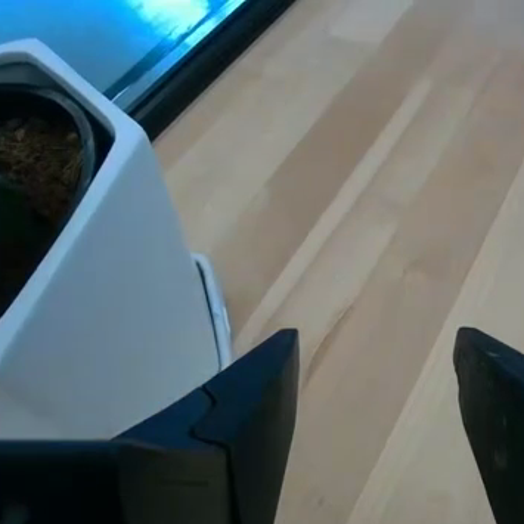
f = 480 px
Question: What is the remaining forward travel for the fingers to reach the white pot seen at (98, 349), in mm? A rough figure will do. Answer in JSON.
Answer: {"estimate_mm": 26}

Question: Whether the white pot is to the gripper's right. Answer in JSON.
Answer: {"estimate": false}

